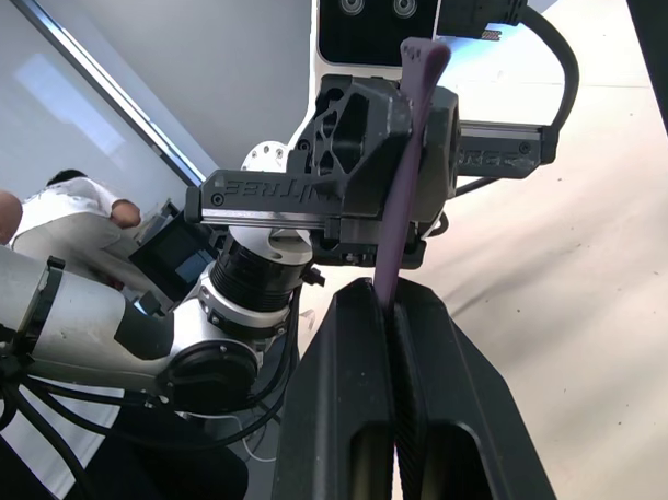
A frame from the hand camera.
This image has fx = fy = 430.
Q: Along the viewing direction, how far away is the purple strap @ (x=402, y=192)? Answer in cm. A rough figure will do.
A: Roughly 8 cm.
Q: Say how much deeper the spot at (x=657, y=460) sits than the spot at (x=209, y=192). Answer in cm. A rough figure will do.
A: Something like 5 cm.
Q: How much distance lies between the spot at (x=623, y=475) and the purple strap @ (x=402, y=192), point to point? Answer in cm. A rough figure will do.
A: It comes to 18 cm.
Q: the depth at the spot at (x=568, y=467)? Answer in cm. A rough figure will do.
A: The spot at (x=568, y=467) sits about 19 cm away.
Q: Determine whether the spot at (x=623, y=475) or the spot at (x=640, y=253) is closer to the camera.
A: Looks like the spot at (x=623, y=475).
